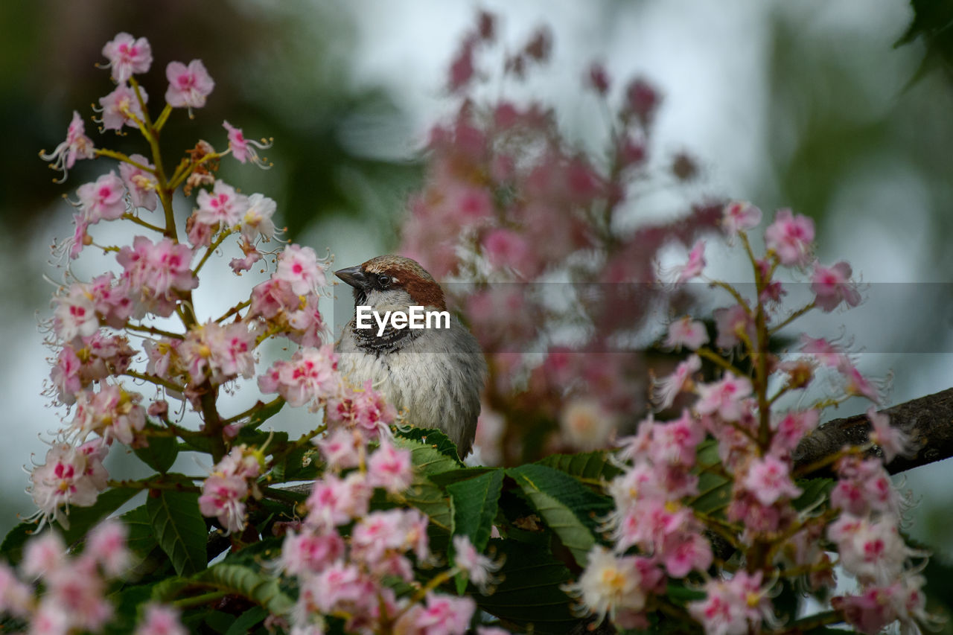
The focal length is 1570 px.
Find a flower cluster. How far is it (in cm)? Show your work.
Location: (546, 237)
Edge pixels: (493, 16), (572, 447)
Span in pixels = √((572 - 493)² + (447 - 16)²) = 438 px
Real span ≈ 19.3 cm
Depth = focal length · real span / span in pixels = 1570 · 19.3 / 438 = 69.2 cm
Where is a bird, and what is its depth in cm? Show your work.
Location: (412, 353)
Edge pixels: (359, 265), (472, 447)
Span in pixels = √((472 - 359)² + (447 - 265)²) = 214 px
Real span ≈ 8.7 cm
Depth = focal length · real span / span in pixels = 1570 · 8.7 / 214 = 63.8 cm
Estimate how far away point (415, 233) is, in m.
0.694
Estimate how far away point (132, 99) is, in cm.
43.3
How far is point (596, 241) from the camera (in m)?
0.695
